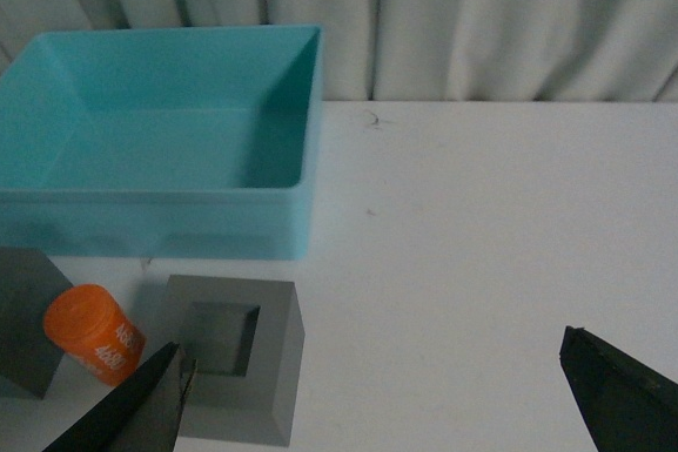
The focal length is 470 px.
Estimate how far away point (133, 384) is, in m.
0.083
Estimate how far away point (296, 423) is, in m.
0.333
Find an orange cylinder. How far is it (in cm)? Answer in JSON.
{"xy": [85, 321], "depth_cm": 29.9}
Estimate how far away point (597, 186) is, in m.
0.442
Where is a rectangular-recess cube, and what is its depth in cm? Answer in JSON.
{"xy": [239, 326], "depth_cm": 29.5}
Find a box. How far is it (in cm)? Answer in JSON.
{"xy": [202, 174], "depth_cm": 48.4}
